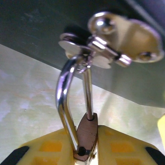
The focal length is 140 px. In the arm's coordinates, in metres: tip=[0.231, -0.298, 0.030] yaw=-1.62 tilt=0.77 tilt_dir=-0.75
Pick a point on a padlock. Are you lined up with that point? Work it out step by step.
Padlock: at (88, 129)
Where the gripper would land if it went straight down: (74, 119)
Offset right in the picture ≈ -0.008 m, after correcting for the viewing angle (in raw pixels, the point is right of the landing spot)
Offset up in the picture ≈ 0.002 m
Picture right, in the arm's axes = (cos(yaw), sin(yaw)) = (cos(-1.62), sin(-1.62)) = (-0.049, -0.999)
Picture up, in the arm's axes = (-sin(yaw), cos(yaw)) = (0.999, -0.049)
Move = offset right × picture right + offset up × picture up = -0.008 × (-0.049, -0.999) + 0.002 × (0.999, -0.049) = (0.002, 0.008) m
Target = tip + move = (0.231, -0.298) + (0.002, 0.008) = (0.233, -0.290) m
Distance to move = √(0.002² + 0.008²) = 0.008 m
Lined up (within 0.02 m)? 0.008 < 0.02, so yes
